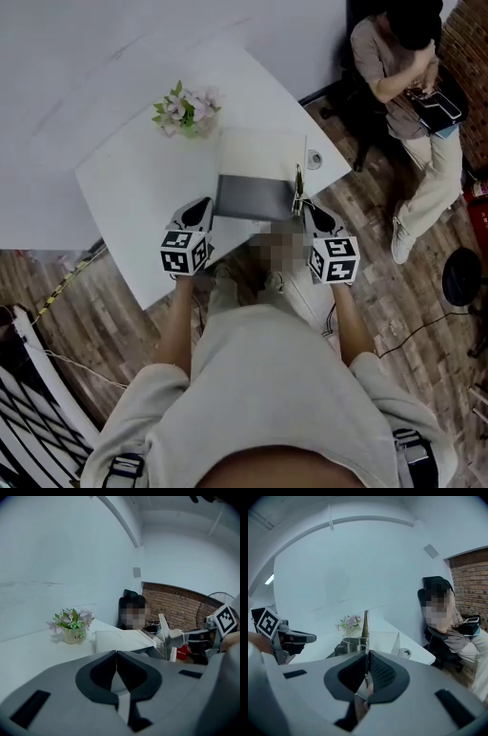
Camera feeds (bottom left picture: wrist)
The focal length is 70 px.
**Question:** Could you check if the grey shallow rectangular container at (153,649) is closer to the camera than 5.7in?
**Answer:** nope

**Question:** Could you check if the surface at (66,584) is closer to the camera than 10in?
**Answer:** nope

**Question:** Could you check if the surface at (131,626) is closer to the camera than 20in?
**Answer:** nope

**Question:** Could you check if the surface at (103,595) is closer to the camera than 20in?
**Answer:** nope

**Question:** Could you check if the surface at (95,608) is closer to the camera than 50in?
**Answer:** yep

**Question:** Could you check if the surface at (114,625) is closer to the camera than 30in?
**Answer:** nope

